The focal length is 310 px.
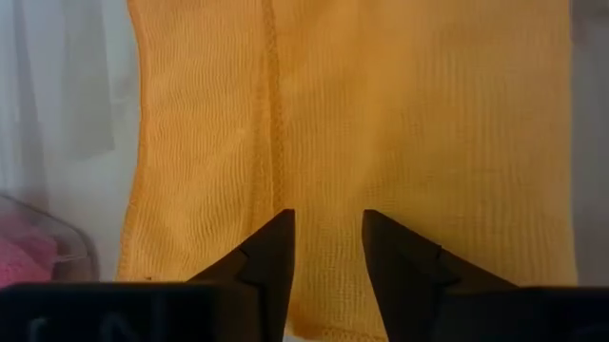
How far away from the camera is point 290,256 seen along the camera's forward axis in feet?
0.282

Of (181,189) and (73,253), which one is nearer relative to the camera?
(181,189)

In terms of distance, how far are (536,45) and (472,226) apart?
0.061 meters

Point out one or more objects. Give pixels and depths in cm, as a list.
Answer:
- orange towel (381, 124): 11.7 cm

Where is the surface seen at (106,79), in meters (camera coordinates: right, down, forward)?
(-0.122, -0.057, 0.186)

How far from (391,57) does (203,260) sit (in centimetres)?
12.0

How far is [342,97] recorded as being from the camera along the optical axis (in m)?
0.125

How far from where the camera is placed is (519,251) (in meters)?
0.095

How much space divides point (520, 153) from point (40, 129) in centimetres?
27.3

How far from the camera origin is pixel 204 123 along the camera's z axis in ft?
0.496

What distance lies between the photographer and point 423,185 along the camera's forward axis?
109mm

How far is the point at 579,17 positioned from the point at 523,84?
0.035 meters

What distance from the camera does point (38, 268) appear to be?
6.03 inches

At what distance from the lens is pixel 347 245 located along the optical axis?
120 mm

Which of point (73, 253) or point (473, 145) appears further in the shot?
point (73, 253)

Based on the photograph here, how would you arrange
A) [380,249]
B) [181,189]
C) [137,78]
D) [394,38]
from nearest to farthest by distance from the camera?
[380,249], [394,38], [181,189], [137,78]

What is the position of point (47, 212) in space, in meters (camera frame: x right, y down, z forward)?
(-0.171, 0.026, 0.201)

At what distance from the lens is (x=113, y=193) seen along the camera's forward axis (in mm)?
179
